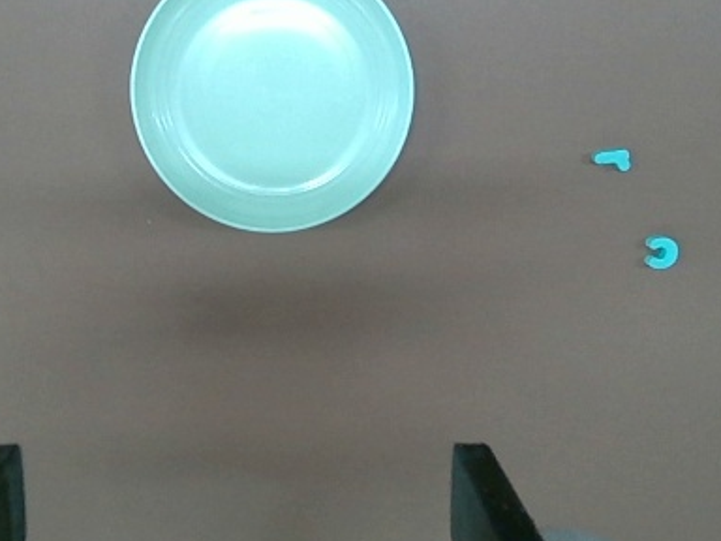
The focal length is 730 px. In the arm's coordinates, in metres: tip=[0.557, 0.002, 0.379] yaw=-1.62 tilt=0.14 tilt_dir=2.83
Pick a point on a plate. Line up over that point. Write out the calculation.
Plate: pixel (273, 72)
Where the gripper would land: (290, 154)
Offset right in the picture ≈ -0.010 m
Offset up in the picture ≈ 0.060 m
Picture right, in the arm's axes = (cos(yaw), sin(yaw)) = (cos(-1.62), sin(-1.62)) = (-0.049, -0.999)
Picture up, in the arm's axes = (-sin(yaw), cos(yaw)) = (0.999, -0.049)
Move = offset right × picture right + offset up × picture up = -0.010 × (-0.049, -0.999) + 0.060 × (0.999, -0.049) = (0.060, 0.007) m
Goal = tip + move = (0.557, 0.002) + (0.060, 0.007) = (0.617, 0.009) m
Distance to move = √(0.060² + 0.007²) = 0.060 m
Lined up to begin with (within 0.02 m)? 0.060 ≥ 0.02, so no
